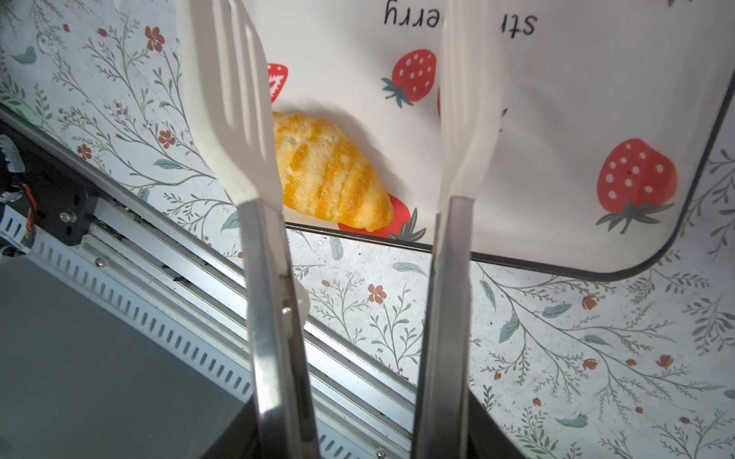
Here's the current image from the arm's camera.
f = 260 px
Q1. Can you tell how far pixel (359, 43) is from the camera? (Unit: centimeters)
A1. 19.6 cm

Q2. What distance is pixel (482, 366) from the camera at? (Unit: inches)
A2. 9.8 in

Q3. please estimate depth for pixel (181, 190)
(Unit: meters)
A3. 0.246 m

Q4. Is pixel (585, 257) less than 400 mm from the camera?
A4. Yes

